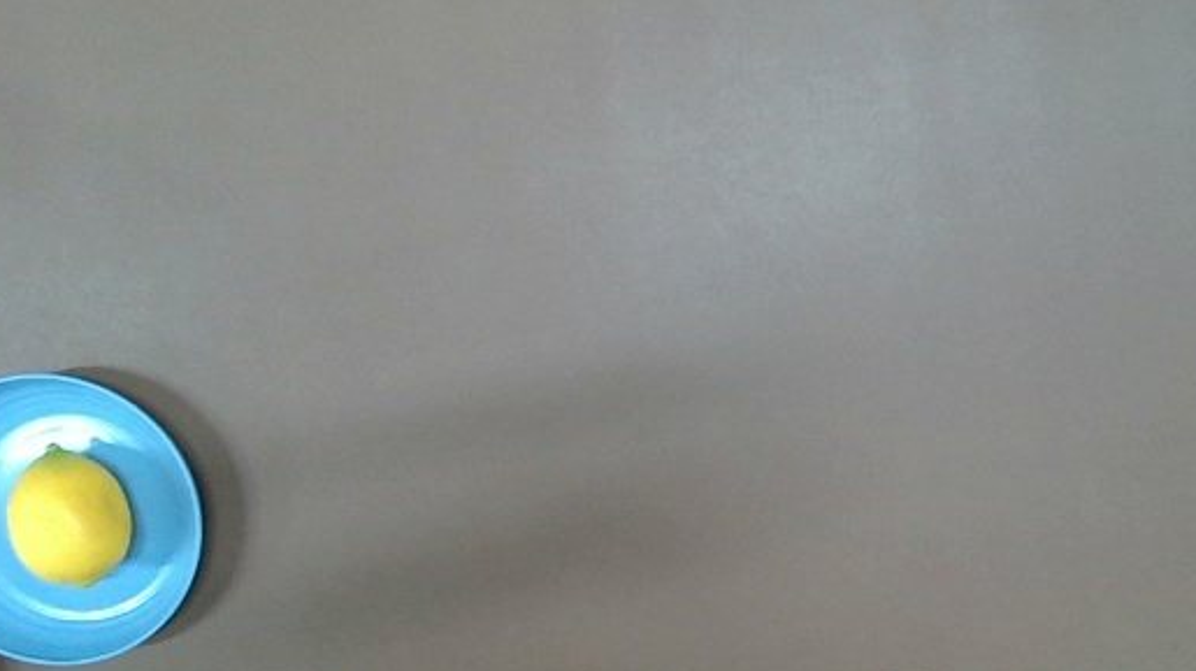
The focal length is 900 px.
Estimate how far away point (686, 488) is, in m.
0.611
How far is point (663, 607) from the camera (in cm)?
62.2
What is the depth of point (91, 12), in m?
0.572
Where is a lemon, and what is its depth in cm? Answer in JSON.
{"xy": [68, 518], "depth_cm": 55.4}
